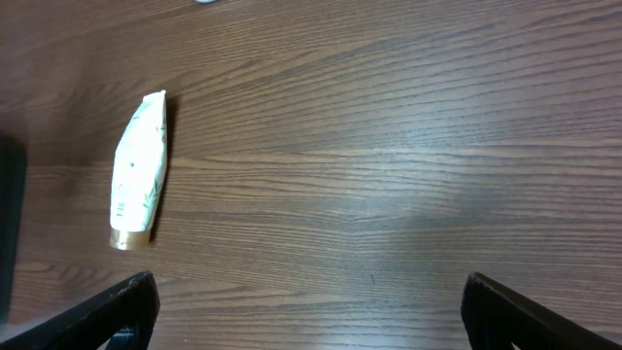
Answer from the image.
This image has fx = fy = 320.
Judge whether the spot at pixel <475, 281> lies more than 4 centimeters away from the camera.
yes
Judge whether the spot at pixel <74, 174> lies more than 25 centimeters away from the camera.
yes
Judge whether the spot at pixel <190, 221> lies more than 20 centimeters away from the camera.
yes
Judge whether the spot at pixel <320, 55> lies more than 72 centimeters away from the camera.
no
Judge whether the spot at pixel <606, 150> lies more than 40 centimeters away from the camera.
no
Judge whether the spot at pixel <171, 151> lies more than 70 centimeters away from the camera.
no
